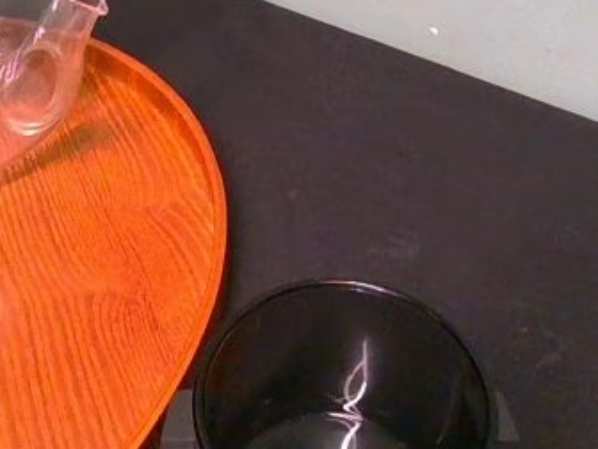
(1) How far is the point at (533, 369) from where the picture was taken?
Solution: Roughly 23.1 cm.
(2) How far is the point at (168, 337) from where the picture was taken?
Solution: Roughly 23.5 cm.
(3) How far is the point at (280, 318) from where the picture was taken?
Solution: Roughly 18.6 cm.
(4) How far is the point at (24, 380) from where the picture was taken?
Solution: Roughly 22.2 cm.
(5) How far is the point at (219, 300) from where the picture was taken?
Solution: Roughly 24.2 cm.
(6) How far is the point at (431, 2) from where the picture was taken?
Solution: Roughly 36.8 cm.
